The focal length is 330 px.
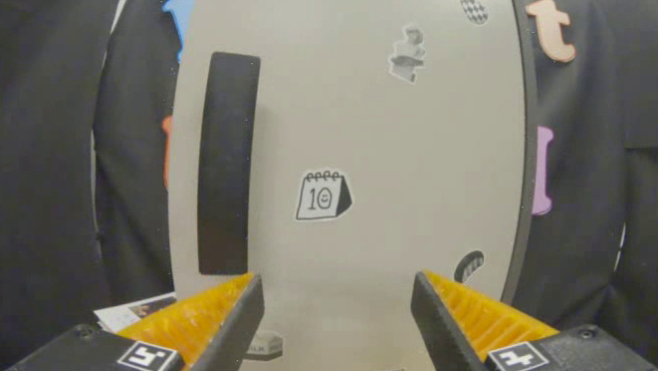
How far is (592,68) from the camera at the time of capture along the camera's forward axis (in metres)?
0.729

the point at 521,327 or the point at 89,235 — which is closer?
the point at 521,327

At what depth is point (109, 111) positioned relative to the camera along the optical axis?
0.882m

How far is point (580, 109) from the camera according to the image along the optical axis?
29.50 inches

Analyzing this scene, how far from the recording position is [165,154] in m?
0.890

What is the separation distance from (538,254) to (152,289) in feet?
3.965

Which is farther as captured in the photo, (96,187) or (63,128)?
(96,187)

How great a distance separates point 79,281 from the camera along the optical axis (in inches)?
31.37

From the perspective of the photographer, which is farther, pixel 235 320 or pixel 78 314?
pixel 78 314

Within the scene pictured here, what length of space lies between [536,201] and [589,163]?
247 mm

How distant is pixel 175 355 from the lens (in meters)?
0.074

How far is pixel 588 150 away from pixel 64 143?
1608mm

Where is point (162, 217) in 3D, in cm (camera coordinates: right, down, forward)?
(-49.8, 12.0, 88.9)

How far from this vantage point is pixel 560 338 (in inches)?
2.81

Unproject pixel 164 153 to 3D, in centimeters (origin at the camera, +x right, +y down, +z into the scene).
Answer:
(-49.4, -10.3, 89.0)

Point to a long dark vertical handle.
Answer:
[227,163]

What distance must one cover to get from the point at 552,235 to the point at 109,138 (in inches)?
56.15

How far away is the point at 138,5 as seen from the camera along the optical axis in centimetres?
87.7
